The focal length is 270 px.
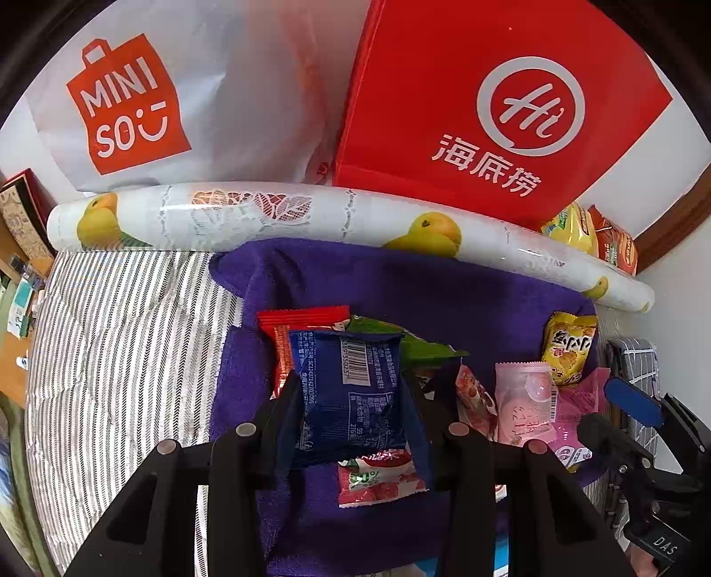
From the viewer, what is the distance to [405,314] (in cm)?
20.5

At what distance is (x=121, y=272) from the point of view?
0.557ft

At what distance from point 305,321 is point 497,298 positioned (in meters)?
0.17

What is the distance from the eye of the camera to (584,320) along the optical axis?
182 millimetres

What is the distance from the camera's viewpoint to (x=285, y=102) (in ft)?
0.44

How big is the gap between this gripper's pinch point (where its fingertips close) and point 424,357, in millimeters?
38

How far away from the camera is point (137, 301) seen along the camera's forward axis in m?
0.17

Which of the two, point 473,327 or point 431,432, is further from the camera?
point 473,327

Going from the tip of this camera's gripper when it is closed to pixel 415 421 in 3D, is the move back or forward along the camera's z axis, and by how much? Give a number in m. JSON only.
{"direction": "back", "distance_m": 0.042}

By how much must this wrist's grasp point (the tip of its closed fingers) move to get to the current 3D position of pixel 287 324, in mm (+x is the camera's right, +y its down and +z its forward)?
(-35, -26, 18)

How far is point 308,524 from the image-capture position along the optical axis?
128 millimetres

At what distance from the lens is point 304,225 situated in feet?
0.53

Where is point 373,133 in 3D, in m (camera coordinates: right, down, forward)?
(0.015, -0.120, 0.159)

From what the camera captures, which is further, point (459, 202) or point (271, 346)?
point (459, 202)

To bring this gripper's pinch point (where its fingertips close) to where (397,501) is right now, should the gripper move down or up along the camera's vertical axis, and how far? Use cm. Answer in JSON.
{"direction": "down", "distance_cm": 9.3}

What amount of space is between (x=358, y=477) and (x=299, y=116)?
0.24 meters

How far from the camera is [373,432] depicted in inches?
4.02

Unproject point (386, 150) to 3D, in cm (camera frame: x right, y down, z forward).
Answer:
(2.6, -11.4, 17.3)

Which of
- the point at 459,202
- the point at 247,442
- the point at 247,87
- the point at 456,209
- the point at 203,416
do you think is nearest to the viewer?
the point at 247,442

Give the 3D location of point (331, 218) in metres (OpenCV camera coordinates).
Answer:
(-0.012, -0.055, 0.161)

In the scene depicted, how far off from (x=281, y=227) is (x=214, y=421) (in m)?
0.12

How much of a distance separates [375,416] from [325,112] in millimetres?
217

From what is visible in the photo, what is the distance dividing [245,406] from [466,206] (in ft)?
0.75

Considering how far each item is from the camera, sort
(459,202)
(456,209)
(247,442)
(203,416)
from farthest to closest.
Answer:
1. (459,202)
2. (456,209)
3. (203,416)
4. (247,442)

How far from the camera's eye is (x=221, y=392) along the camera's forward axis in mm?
129

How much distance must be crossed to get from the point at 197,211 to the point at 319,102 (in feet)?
0.39
